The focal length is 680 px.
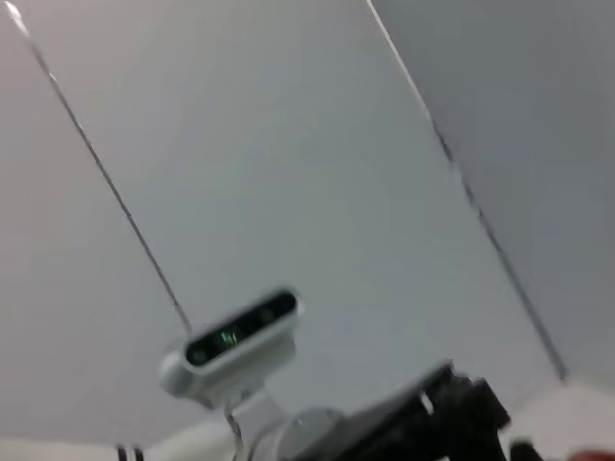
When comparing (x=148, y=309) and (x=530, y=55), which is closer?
(x=530, y=55)

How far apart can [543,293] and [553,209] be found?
16.0 cm

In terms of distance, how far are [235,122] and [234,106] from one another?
0.021 meters

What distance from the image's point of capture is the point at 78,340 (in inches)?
34.10

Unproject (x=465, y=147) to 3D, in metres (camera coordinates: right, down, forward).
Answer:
(0.220, -0.117, 0.940)

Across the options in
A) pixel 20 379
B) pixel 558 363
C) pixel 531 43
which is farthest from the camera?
pixel 558 363

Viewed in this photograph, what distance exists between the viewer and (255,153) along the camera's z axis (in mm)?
914

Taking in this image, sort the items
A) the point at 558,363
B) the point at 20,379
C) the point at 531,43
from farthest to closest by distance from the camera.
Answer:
the point at 558,363, the point at 20,379, the point at 531,43

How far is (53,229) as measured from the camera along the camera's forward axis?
0.862 meters

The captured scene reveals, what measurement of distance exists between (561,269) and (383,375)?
27.9 centimetres

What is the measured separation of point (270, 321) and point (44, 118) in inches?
21.86

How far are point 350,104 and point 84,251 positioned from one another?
1.321 feet

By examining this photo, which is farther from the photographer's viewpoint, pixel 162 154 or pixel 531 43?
pixel 162 154

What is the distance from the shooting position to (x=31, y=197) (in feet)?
2.815

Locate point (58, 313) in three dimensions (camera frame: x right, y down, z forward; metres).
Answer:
(-0.309, 0.104, 0.862)

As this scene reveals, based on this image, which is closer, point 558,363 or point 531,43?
point 531,43

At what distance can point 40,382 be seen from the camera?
2.811ft

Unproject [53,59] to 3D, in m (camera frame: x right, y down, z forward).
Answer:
(-0.319, -0.215, 0.865)

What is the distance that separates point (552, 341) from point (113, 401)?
61.3cm

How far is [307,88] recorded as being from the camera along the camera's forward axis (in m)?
0.930

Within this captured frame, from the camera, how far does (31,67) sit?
2.819 feet

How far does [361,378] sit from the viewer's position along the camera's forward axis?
3.084 feet

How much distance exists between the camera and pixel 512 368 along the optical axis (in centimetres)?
98.4
